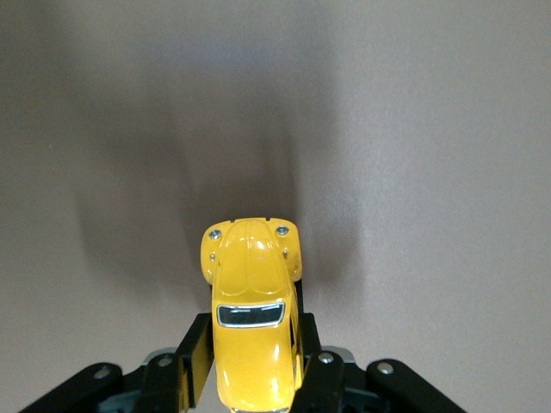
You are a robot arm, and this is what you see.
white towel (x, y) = white towel not visible
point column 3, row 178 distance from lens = 16.1 centimeters
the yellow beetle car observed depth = 13.2 centimeters
